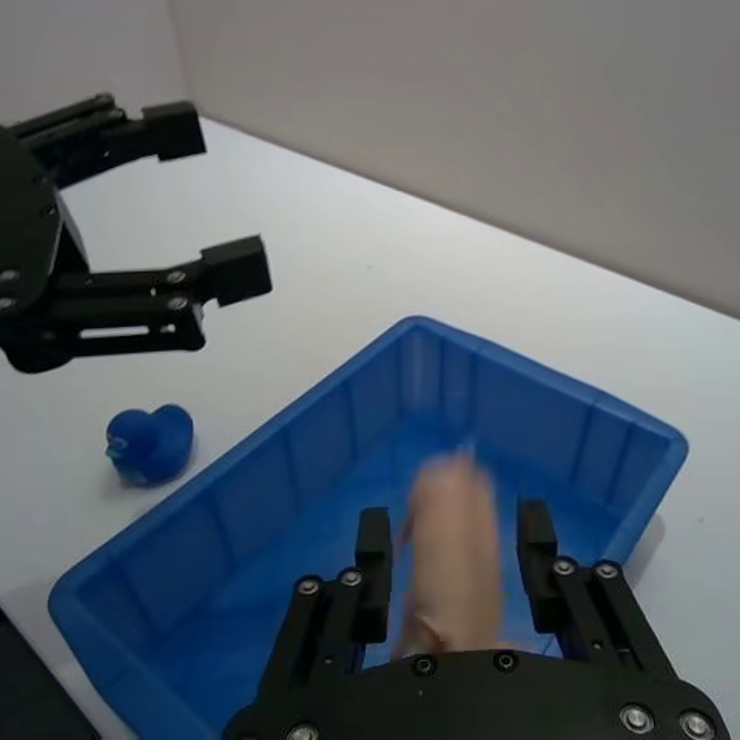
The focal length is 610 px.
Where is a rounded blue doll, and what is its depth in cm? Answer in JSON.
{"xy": [151, 444], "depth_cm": 34.9}
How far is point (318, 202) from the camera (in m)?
0.652
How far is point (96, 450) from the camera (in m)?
0.384
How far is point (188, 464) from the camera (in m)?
0.376
